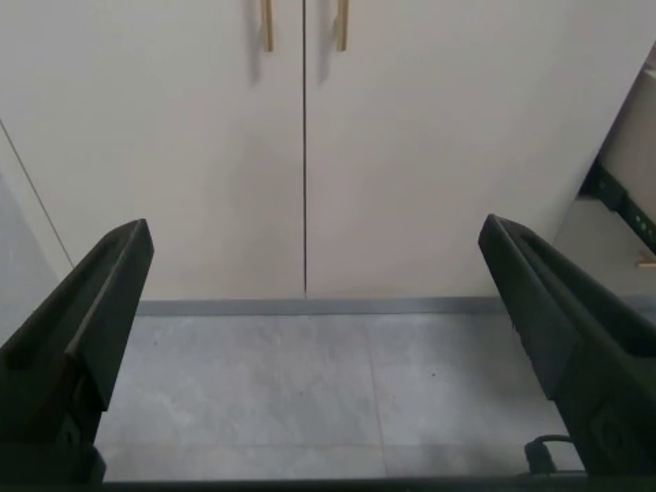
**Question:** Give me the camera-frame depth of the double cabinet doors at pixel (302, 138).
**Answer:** 23.6 inches

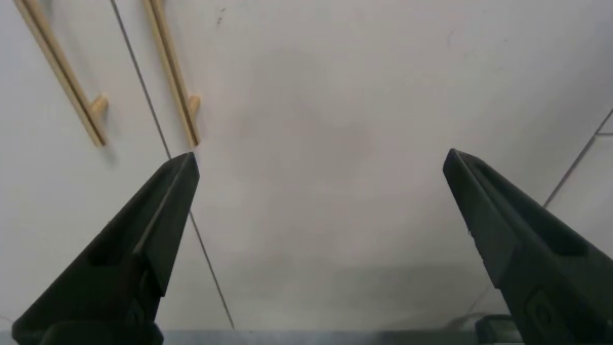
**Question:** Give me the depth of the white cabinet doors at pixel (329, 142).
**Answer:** 11.2 inches

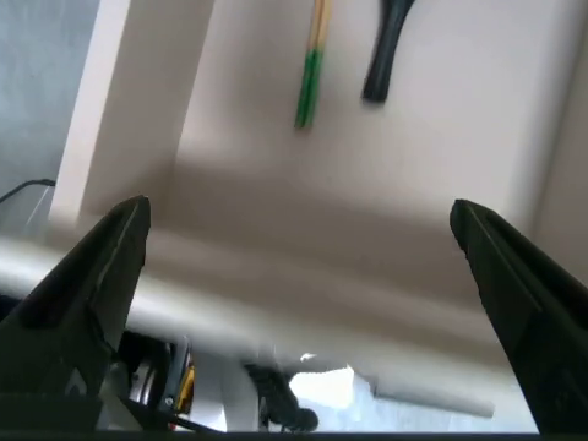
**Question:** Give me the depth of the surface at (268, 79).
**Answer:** 14.4 inches

